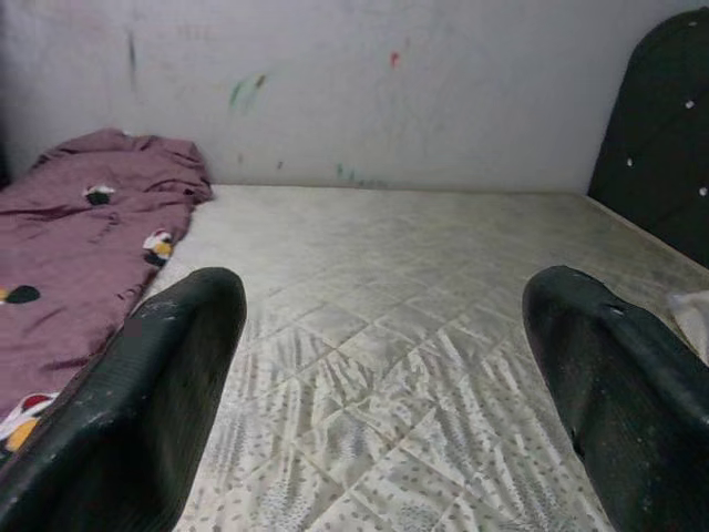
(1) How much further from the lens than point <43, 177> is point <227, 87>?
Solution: Point <227, 87> is 17.1 cm farther back.
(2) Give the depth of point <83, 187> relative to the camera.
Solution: Roughly 107.6 cm.
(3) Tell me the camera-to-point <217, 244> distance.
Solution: The depth is 100.9 cm.
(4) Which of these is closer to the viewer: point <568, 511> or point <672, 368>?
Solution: Should be point <672, 368>.
